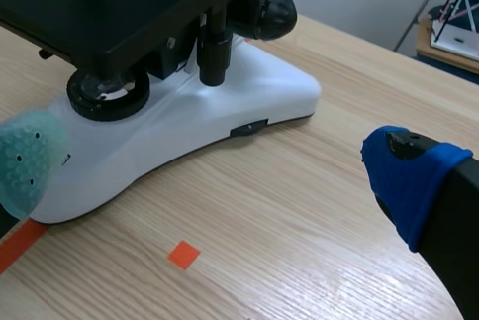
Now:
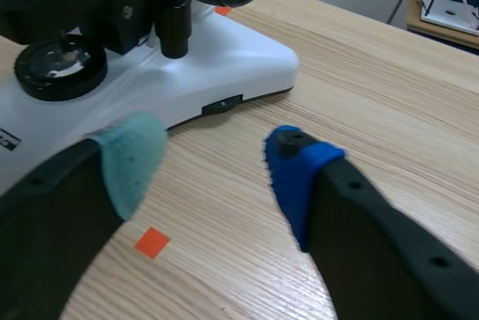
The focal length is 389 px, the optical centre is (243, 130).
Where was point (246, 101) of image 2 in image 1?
[271, 125]
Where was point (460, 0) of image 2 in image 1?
[469, 28]
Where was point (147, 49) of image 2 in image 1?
[185, 75]
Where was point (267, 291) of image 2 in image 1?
[289, 305]
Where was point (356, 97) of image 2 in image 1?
[372, 125]
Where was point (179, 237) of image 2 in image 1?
[209, 250]
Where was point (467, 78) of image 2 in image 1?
[477, 110]
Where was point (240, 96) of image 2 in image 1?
[266, 120]
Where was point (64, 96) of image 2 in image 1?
[112, 117]
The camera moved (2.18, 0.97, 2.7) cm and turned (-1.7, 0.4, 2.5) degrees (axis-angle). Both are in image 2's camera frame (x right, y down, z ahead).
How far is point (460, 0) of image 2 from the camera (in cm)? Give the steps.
Match in image 1: (469, 28)
Lens distortion: small
With the camera's turn undone = (469, 28) rotated by (1.7, -0.4, -2.5) degrees = (462, 6)
Disparity in y = 6 - 0 = 6 px, too small to triangulate
Depth by eye: about 110.5 cm
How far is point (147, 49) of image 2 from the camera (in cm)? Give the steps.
Match in image 1: (185, 75)
Lens distortion: small
With the camera's turn undone = (185, 75) rotated by (1.7, -0.4, -2.5) degrees = (179, 66)
Disparity in x = 179 - 147 = 32 px
Pixels from centre = 179 - 243 = -64 px
Depth = (focal length * move right - pixels from centre * move ahead) / disparity = (389 * 2.18 - (-64) * 2.7) / 32 = (848.02 - (-172.8)) / 32 = 1020.82 / 32 = 31.9 cm
